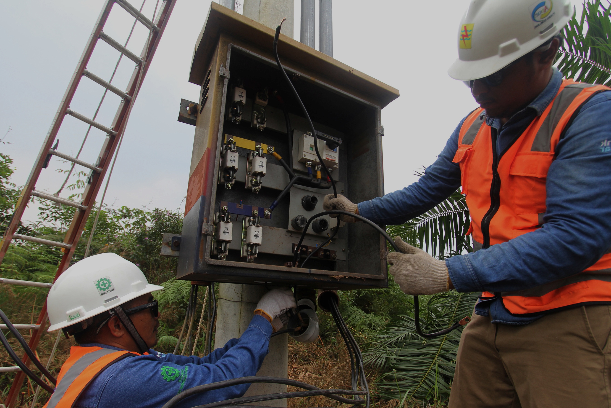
> How far does the spot at column 253, row 173 lie from the point of view of this shot? (in inches) Number only.
53.8
> What's the depth to the white work glove at pixel column 417, row 270? (in inches) Number only.
39.5
> distance from camera to the white hard hat at pixel column 94, row 289? (in inches) Number only.
41.2
> What is the distance between the camera and the spot at column 535, row 372? (in inches) Number only.
35.3
> So how far is the white hard hat at pixel column 94, row 289 from the white work glove at pixel column 417, row 270? (in inches) Number only.
31.1
> camera to the spot at column 516, row 259 distance pls
(in inches) Number only.
33.6
